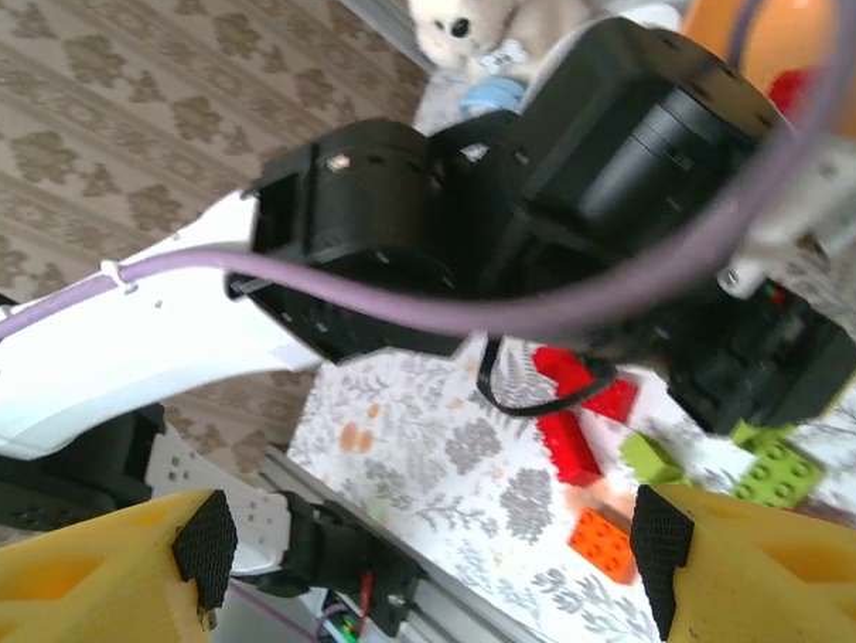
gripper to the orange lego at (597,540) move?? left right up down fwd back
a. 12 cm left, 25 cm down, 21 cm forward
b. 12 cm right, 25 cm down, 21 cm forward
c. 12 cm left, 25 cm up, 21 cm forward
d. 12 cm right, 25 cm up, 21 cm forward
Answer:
b.
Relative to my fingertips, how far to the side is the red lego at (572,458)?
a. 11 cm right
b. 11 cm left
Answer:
a.
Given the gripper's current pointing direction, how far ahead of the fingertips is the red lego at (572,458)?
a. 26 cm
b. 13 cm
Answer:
a.
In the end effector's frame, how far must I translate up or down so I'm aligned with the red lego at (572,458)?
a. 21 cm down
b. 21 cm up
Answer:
a.
